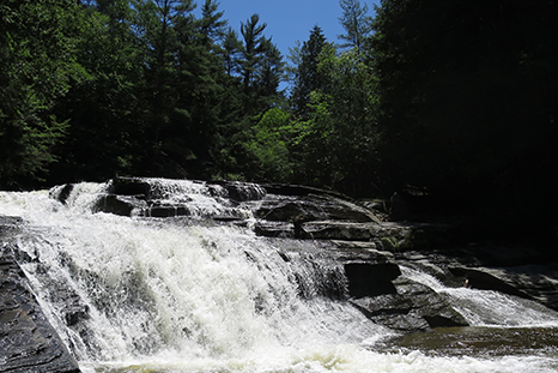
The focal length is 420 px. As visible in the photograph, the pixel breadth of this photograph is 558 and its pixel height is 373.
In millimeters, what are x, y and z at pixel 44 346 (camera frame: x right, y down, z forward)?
(-2544, 1729, 4375)

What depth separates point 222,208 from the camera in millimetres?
13790

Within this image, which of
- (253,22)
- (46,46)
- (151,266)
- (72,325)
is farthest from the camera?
(253,22)

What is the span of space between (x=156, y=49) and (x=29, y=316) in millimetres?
26373

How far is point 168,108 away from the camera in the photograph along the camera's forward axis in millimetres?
27241

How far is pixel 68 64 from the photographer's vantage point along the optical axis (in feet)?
59.4

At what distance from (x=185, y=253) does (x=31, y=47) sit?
13.0 metres

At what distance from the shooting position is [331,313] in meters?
8.41

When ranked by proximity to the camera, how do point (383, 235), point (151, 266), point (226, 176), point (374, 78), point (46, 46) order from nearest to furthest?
point (151, 266)
point (383, 235)
point (46, 46)
point (374, 78)
point (226, 176)

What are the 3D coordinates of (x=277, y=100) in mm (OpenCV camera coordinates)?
(-249, -8756, 43741)

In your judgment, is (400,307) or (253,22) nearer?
(400,307)

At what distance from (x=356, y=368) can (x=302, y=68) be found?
43.2 meters

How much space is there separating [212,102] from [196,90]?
1.87 m

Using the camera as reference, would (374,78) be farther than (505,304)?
Yes

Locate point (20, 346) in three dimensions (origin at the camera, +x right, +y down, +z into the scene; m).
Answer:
(-2.76, 1.70, 4.29)

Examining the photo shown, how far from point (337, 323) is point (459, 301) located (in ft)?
11.1

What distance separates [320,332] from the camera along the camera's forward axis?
25.0ft

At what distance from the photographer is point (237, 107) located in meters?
34.1

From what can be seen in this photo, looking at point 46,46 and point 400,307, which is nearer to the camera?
point 400,307

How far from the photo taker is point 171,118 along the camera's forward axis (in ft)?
90.7

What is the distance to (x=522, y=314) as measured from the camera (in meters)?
9.66

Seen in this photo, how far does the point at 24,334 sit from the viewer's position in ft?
14.7

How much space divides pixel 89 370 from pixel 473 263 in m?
11.3
